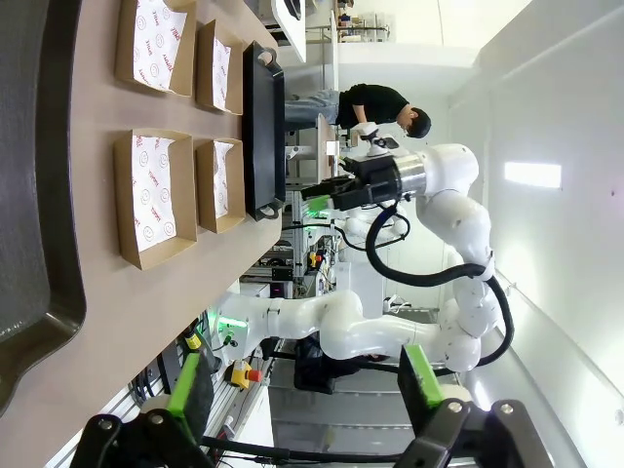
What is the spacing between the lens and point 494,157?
11.668 ft

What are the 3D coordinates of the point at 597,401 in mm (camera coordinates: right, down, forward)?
(1878, 1069, 1583)

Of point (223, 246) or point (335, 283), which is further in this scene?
point (335, 283)

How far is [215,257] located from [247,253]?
0.536 feet

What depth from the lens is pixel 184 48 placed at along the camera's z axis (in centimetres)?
39.4

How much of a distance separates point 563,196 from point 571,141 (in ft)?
1.485

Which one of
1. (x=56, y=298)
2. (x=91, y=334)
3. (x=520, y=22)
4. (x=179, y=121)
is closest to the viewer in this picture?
(x=56, y=298)

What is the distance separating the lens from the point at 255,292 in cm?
233.7

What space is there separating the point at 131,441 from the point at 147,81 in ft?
1.272

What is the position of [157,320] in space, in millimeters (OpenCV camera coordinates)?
(-194, 102, 407)

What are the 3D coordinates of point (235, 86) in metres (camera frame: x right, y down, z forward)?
(-0.145, -0.289, 0.617)

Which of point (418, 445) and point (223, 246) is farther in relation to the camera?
point (223, 246)

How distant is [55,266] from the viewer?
232mm

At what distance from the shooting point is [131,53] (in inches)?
11.30

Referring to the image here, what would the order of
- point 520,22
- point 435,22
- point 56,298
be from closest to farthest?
point 56,298, point 520,22, point 435,22

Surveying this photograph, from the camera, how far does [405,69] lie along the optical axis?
13.445 feet

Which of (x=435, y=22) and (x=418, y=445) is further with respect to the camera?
(x=435, y=22)

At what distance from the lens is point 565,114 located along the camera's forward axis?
223.9cm

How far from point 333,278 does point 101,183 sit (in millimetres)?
2558

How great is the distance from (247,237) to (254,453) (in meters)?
0.448

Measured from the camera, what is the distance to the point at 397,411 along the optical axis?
364.7 cm

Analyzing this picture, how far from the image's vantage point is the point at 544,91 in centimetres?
252.4

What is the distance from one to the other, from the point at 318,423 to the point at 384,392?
880 mm
